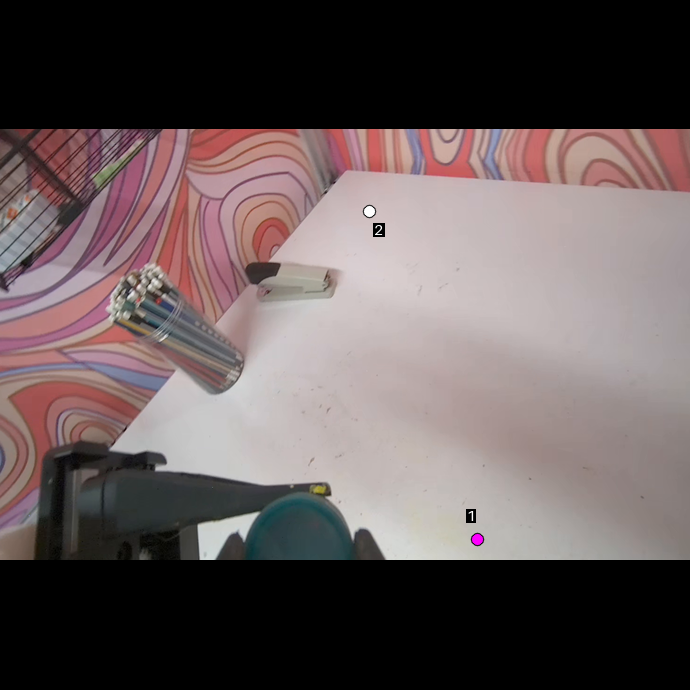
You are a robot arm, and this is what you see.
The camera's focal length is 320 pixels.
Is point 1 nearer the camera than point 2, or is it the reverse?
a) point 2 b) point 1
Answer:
b
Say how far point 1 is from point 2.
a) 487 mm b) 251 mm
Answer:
a
